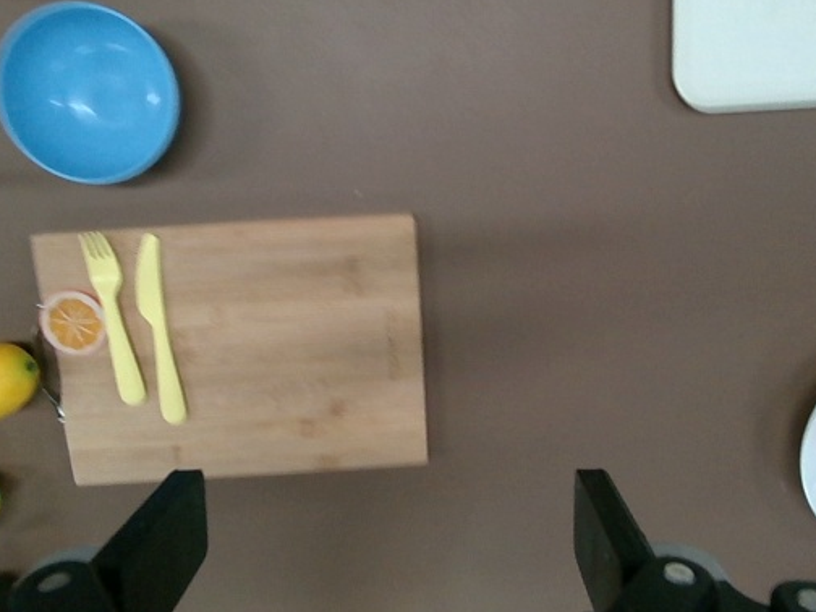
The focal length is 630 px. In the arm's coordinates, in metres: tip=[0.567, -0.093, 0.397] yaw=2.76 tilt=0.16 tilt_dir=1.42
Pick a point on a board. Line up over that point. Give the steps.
Board: pixel (238, 345)
Where the gripper would land: (402, 206)
Offset right in the picture: about -0.149 m
Offset up in the picture: about -0.119 m
Picture right, in the arm's axes = (cos(yaw), sin(yaw)) = (cos(2.76), sin(2.76)) = (-0.928, 0.372)
Picture up, in the arm's axes = (-sin(yaw), cos(yaw)) = (-0.372, -0.928)
Move = offset right * picture right + offset up * picture up = -0.149 * (-0.928, 0.372) + (-0.119) * (-0.372, -0.928) = (0.183, 0.055) m
Goal = tip + move = (0.567, -0.093) + (0.183, 0.055) = (0.750, -0.038) m
Length of the move = sqrt(0.183^2 + 0.055^2) = 0.191 m
Lined up already (within 0.02 m)? 0.191 >= 0.02, so no
